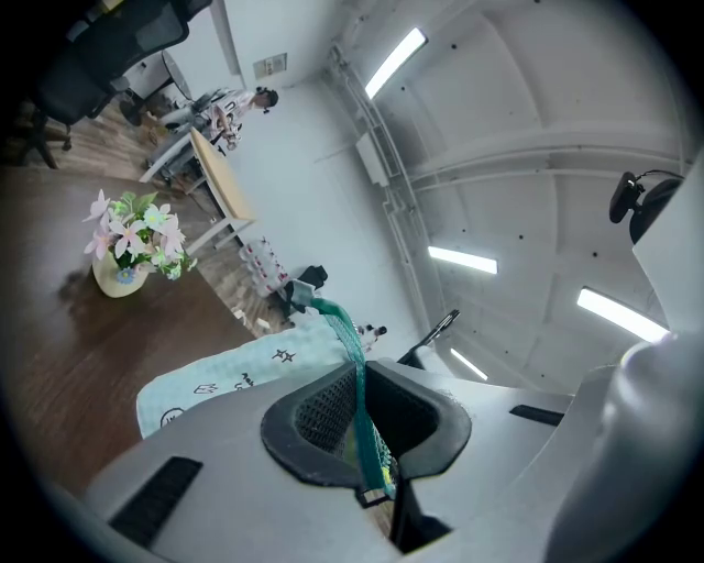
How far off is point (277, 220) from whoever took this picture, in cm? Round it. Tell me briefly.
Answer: Seen from the camera, point (277, 220) lies at a depth of 288 cm.
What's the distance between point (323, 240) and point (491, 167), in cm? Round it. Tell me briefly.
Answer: The straight-line distance between point (323, 240) and point (491, 167) is 306 cm.
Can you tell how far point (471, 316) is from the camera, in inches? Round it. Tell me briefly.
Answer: In this image, the depth of point (471, 316) is roughly 154 in.
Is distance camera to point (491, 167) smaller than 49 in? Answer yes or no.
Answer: No.
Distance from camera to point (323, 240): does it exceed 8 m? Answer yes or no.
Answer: No.
